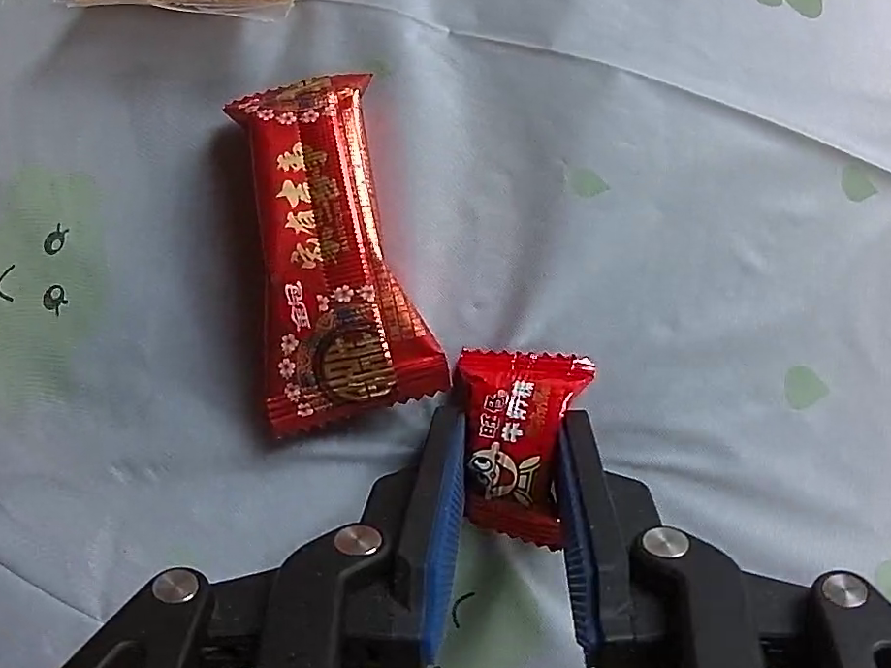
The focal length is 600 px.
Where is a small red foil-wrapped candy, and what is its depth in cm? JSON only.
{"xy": [519, 431], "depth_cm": 11.1}
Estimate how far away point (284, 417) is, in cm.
11.0
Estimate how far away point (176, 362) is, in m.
0.12
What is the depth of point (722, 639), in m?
0.06
